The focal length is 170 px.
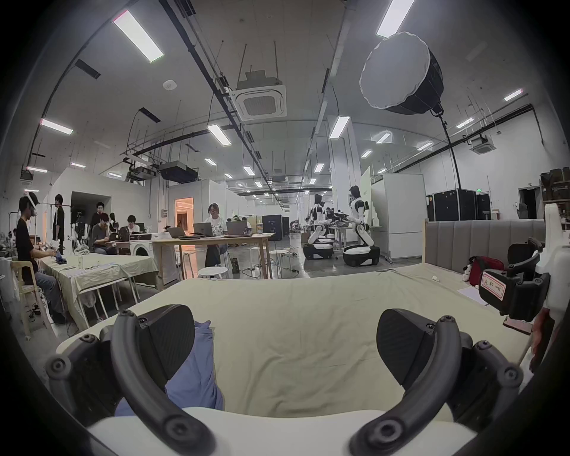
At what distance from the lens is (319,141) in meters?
6.952

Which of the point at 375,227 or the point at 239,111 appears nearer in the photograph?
the point at 239,111

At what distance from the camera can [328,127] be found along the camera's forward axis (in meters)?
5.857

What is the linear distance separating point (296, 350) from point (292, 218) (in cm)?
839.3

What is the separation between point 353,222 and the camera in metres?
2.936

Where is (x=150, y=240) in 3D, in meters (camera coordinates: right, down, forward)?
(-1.970, 0.180, 1.957)

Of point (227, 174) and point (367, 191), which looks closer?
point (367, 191)

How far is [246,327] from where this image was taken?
57.0 centimetres

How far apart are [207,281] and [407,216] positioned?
353.3cm

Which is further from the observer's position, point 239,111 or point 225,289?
point 239,111

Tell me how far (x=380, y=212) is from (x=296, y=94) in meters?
4.442

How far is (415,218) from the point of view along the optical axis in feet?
9.170

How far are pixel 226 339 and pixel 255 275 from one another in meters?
2.464

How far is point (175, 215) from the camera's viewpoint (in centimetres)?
664.7

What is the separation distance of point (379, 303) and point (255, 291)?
0.684 meters

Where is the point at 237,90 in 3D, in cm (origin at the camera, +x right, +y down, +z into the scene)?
(-85.1, -244.7, 226.8)

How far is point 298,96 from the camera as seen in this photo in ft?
14.628

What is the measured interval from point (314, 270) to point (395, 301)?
2.381 meters

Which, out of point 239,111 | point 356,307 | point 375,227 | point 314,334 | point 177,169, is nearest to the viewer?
point 314,334

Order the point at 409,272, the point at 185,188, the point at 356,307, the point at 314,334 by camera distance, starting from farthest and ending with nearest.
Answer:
the point at 185,188
the point at 409,272
the point at 356,307
the point at 314,334

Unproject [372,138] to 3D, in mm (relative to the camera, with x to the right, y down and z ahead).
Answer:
(3934, -4089, 6355)

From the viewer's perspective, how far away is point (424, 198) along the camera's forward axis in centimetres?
272.7

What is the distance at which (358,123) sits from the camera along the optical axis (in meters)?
5.925
